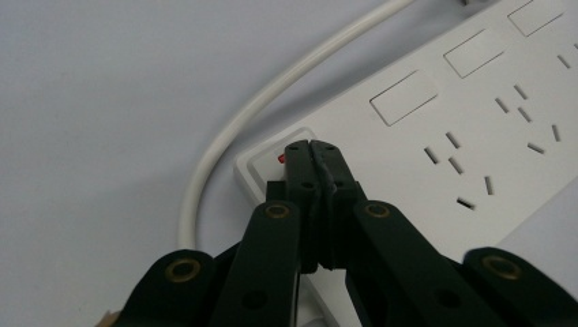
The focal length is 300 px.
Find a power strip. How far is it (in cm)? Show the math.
Location: (451, 131)
Opposite edges: (393, 65), (496, 242)
Apparent span = sqrt((496 - 393)^2 + (242 - 65)^2) = 205 px
Real span: about 8.4 cm
Distance from the camera = focal length * real span / apparent span = 300 * 8.4 / 205 = 12.3 cm
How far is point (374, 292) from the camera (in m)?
0.067
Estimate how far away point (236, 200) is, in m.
0.133
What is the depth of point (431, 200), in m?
0.116
